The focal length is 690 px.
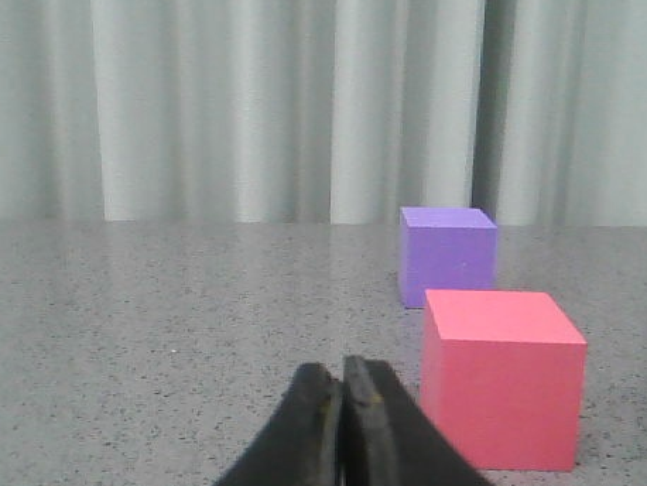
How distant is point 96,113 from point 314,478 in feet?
2.214

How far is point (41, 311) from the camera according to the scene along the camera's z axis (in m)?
0.472

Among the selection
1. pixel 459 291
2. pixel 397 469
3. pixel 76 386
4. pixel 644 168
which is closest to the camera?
pixel 397 469

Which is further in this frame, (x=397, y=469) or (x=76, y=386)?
(x=76, y=386)

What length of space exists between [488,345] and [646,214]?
50.4 cm

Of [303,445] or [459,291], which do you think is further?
[459,291]

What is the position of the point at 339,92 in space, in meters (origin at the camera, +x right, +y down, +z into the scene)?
(0.016, -0.144, 0.669)

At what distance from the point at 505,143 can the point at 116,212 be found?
1.290 ft

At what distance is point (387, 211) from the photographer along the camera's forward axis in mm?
723

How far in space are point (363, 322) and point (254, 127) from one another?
0.951ft

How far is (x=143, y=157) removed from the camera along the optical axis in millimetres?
703

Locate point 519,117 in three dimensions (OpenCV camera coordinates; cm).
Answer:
(19.0, -12.1, 67.5)

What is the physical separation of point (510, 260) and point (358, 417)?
532mm

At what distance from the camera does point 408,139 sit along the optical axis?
27.61 inches

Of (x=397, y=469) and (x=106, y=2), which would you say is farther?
(x=106, y=2)

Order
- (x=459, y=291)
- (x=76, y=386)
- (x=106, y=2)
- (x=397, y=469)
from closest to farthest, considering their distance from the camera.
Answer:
(x=397, y=469)
(x=459, y=291)
(x=76, y=386)
(x=106, y=2)

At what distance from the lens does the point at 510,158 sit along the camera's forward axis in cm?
69.0

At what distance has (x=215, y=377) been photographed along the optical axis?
38.1 centimetres

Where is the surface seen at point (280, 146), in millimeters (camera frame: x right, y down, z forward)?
(-43, -97, 703)

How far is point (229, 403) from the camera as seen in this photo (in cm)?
35.4

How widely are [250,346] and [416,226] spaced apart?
13.7 centimetres

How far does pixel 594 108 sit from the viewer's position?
696 mm

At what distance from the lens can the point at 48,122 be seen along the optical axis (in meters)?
0.712
